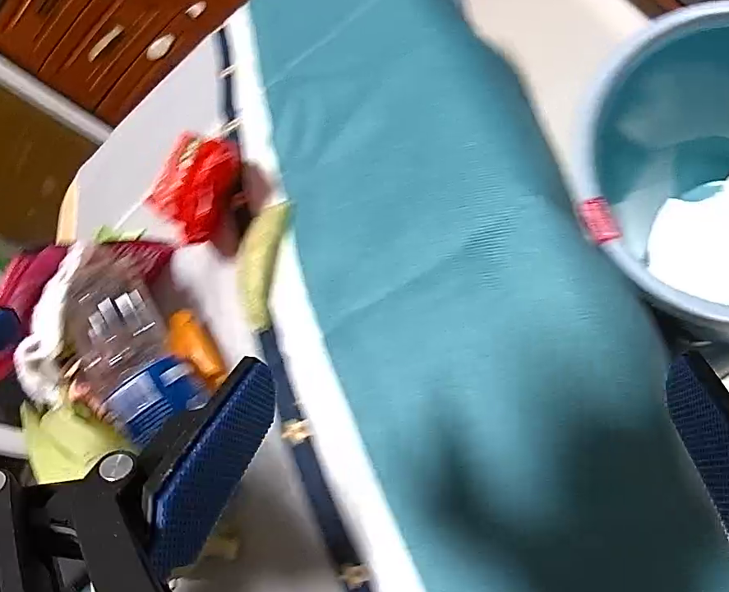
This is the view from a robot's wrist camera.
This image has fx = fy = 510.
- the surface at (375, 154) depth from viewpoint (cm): 30.6
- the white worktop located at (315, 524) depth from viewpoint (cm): 26.9
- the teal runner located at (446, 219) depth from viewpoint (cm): 26.4
